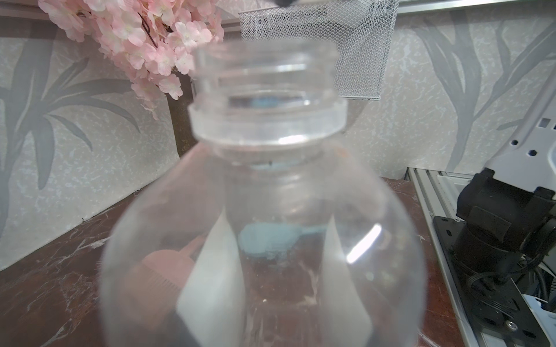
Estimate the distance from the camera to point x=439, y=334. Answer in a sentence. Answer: It's roughly 0.243 metres from the lens.
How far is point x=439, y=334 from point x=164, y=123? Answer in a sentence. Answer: I get 0.793 metres.
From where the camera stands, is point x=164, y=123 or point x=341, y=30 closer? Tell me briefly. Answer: Looks like point x=341, y=30.
